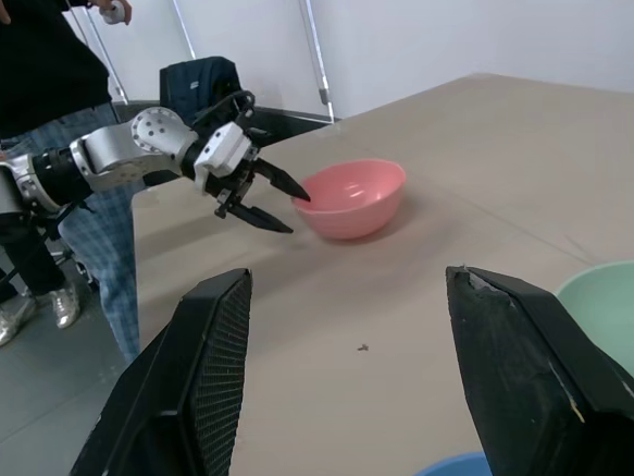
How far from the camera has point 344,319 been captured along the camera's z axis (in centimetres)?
37.5

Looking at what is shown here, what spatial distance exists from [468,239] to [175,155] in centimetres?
31.1

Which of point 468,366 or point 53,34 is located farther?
point 53,34

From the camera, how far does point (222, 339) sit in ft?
0.24

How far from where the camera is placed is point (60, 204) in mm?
435

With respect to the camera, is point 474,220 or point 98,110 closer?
point 474,220

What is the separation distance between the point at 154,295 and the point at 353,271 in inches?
8.86

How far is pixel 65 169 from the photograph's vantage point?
42.7 centimetres

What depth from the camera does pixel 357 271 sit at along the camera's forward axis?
1.401 feet

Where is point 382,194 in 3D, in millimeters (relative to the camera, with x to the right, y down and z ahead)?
(79, -53, 520)

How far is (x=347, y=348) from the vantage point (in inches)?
13.67

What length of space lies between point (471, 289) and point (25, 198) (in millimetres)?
461

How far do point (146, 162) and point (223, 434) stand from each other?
0.43 metres

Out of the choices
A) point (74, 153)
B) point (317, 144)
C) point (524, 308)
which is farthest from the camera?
point (317, 144)

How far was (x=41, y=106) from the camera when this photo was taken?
89.1 centimetres

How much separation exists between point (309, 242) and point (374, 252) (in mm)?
81

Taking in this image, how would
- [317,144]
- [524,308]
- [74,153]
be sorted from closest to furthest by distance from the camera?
[524,308], [74,153], [317,144]

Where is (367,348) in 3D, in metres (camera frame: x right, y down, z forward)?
(0.040, 0.088, 0.345)

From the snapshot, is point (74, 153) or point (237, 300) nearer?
point (237, 300)

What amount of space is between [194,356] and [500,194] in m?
0.49

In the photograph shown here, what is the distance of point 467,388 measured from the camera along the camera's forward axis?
0.09 metres

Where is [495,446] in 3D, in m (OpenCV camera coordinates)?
(0.032, 0.037, 0.076)

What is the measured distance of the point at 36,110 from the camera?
88.9cm
